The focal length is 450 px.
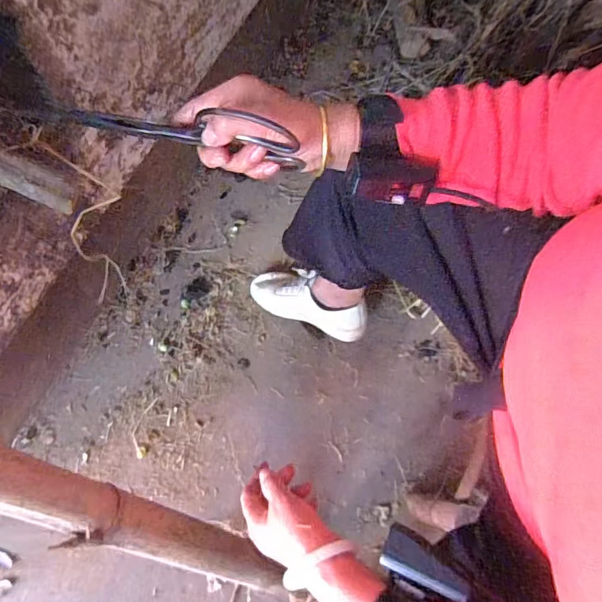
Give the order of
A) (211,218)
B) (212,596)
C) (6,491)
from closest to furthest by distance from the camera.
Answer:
1. (6,491)
2. (212,596)
3. (211,218)

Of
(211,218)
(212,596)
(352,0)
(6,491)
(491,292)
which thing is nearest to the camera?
(6,491)

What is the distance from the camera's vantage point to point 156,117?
2.225ft

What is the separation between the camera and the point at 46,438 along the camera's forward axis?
77.5 cm

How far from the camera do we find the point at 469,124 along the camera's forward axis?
1.249 feet

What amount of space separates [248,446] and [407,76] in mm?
813

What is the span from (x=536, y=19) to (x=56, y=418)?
43.21 inches

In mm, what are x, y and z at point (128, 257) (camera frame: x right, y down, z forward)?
(-341, -85, 864)

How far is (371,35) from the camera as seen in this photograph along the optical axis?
1.049 meters

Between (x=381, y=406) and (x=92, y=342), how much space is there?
0.556m

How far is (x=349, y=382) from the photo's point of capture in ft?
2.783

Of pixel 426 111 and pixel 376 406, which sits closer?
pixel 426 111

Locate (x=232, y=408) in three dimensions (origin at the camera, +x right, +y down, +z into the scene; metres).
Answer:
(-0.126, 0.197, 0.814)

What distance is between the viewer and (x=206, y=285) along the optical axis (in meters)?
0.863

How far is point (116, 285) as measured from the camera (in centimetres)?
84.4

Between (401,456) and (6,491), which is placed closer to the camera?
(6,491)

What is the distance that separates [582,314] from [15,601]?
2.977 ft

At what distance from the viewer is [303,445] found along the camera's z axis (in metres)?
0.812

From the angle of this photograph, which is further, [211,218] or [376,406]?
[211,218]

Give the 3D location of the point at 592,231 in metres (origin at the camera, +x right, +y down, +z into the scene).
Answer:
(0.192, -0.046, 0.308)

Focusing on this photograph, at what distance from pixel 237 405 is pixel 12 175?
518mm

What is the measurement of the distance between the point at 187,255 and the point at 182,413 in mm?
308

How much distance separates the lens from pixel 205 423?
31.62 inches
